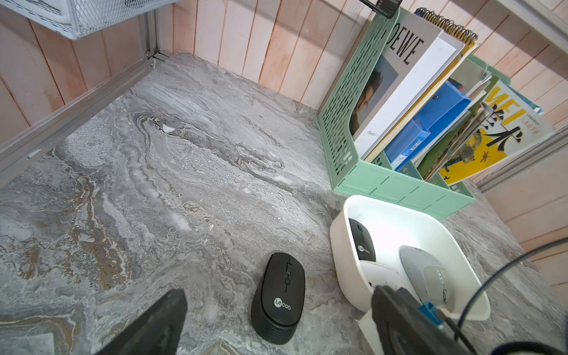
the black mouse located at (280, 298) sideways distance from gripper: 1 millimetre right
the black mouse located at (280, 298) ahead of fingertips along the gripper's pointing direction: 83 millimetres
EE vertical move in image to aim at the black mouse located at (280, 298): down
